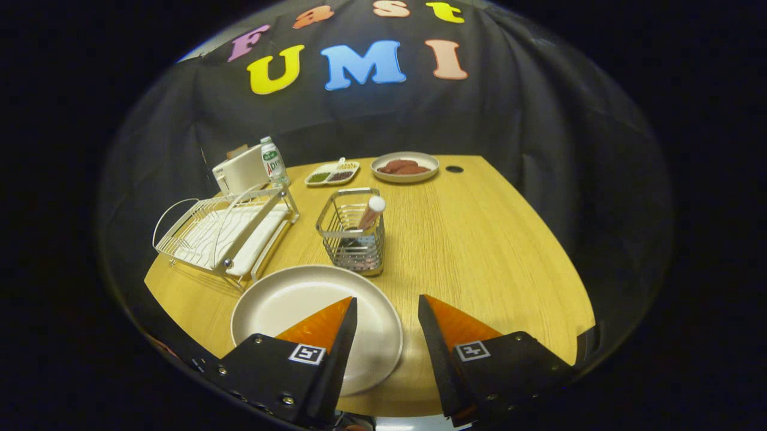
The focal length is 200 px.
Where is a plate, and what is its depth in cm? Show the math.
Pixel: (422, 157)
Edges: (371, 167), (438, 167)
Size in pixels = 438 - 371 = 67 px
Real size: about 20.6 cm
Depth = focal length * real size / size in pixels = 200 * 20.6 / 67 = 61.5 cm
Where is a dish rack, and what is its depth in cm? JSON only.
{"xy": [232, 223], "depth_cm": 41.1}
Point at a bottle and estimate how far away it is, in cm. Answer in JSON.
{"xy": [270, 153], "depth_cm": 46.9}
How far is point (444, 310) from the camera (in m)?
0.113
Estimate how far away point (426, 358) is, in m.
0.162
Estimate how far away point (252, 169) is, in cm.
50.4
